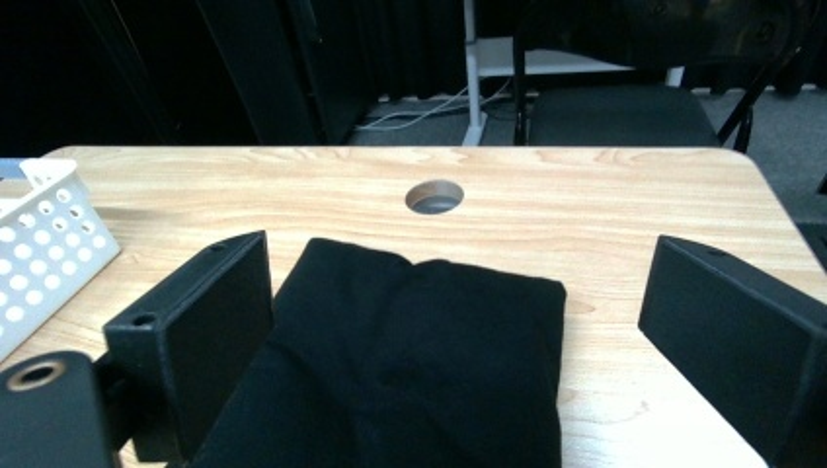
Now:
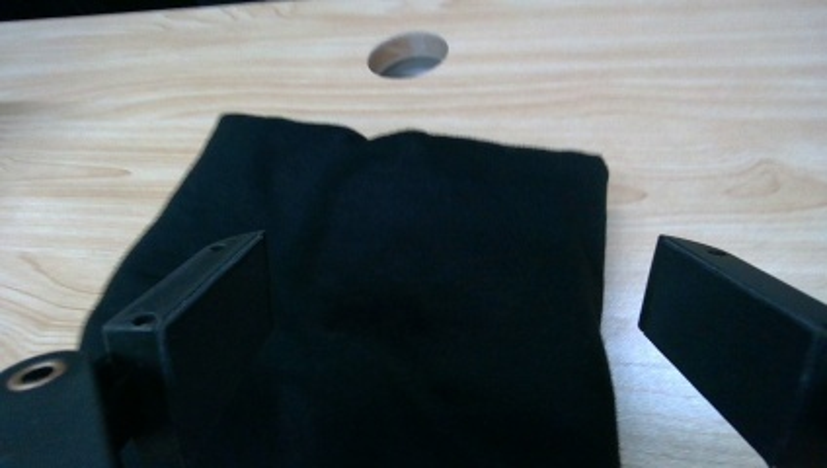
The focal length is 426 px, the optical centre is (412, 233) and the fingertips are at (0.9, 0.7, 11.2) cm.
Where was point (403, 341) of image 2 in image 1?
[433, 391]
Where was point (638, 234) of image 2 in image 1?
[587, 335]
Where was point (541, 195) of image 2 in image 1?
[520, 306]
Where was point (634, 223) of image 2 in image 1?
[585, 327]
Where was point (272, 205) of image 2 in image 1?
[351, 303]
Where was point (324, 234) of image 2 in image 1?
[384, 324]
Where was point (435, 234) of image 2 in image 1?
[454, 327]
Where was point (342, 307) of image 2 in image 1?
[394, 369]
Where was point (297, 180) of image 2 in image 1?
[366, 287]
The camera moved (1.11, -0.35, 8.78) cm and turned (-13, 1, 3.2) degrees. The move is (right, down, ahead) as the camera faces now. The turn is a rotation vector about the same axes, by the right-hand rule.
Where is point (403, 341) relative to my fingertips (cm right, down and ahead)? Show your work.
Same point in image 1: (433, 391)
Lens distortion: small
With the camera's turn undone = (433, 391) rotated by (13, -1, -3.2) degrees = (430, 287)
Parallax in y = 287 − 341 = -54 px
Pixels from centre = 287 − 233 = 54 px
Depth = (focal length × move down − pixels from centre × move ahead) / parallax = (426 × (-0.35) − 54 × 8.78) / (-54) = (-149.1 − 474.12) / (-54) = -623.22 / (-54) = 11.5 cm
Right of the camera = (x − centre x) × depth / focal length = (403 − 412) × 11.5 / 426 = -0.2 cm
Down from the camera = (y − centre y) × depth / focal length = (341 − 233) × 11.5 / 426 = 2.9 cm
Offset = (right, down, depth) − fingertips = (-0.2, 2.9, 11.5) − (0.9, 0.7, 11.2) = (-1.1, 2.2, 0.3) cm
Between the fingers? no
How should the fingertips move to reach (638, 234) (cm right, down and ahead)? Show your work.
Same point in image 1: (587, 335)
Lens distortion: small
With the camera's turn undone = (587, 335) rotated by (13, -1, -3.2) degrees = (577, 227)
Parallax in x = 577 − 638 = -61 px
Pixels from centre = 577 − 412 = 165 px
Depth = (focal length × move right − pixels from centre × move ahead) / parallax = (426 × 1.11 − 165 × 8.78) / (-61) = (472.86 − 1448.7) / (-61) = -975.84 / (-61) = 16.0 cm
Right of the camera = (x − centre x) × depth / focal length = (638 − 412) × 16.0 / 426 = 8.5 cm
Down from the camera = (y − centre y) × depth / focal length = (234 − 233) × 16.0 / 426 = 0.0 cm
Offset = (right, down, depth) − fingertips = (8.5, 0.0, 16.0) − (0.9, 0.7, 11.2) = (7.6, -0.7, 4.8) cm
Between the fingers? no
